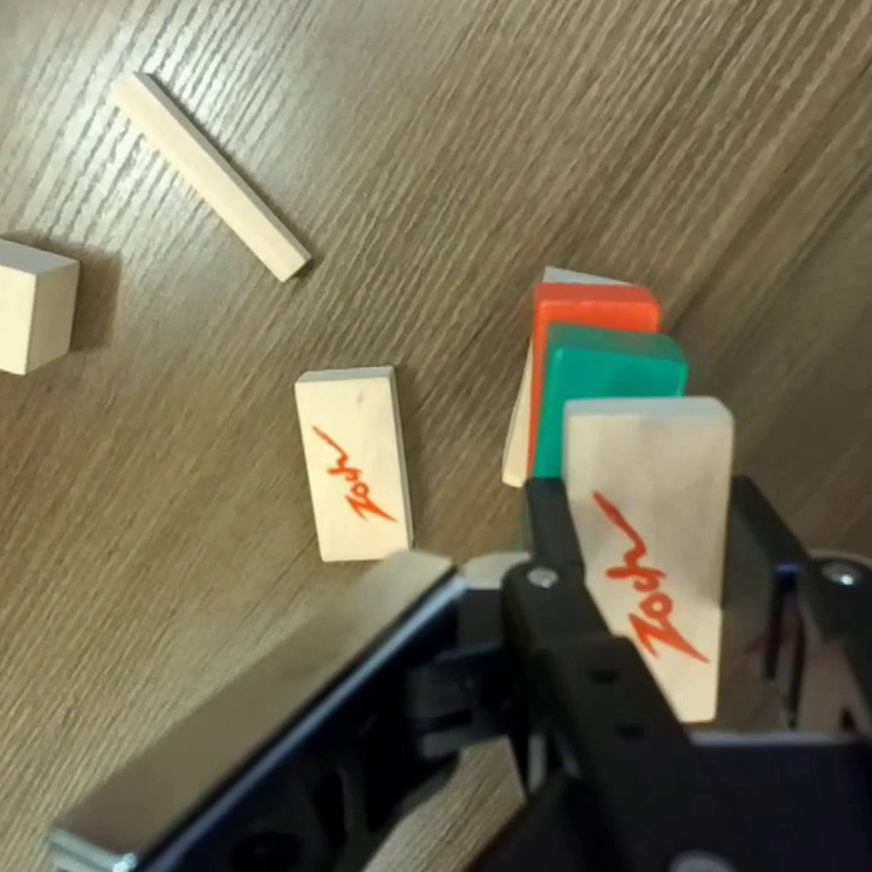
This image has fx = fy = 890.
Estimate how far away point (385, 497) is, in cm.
27.6
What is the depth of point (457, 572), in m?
0.125
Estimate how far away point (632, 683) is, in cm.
9.6
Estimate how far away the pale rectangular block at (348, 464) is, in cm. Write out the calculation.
True span ≈ 2.9 cm
Opposite edges: (308, 470), (403, 457)
Span in the image = √((403 − 308)² + (470 − 457)²) = 96 px
Depth = focal length × true span / span in the image = 890 × 2.9 / 96 = 26.9 cm
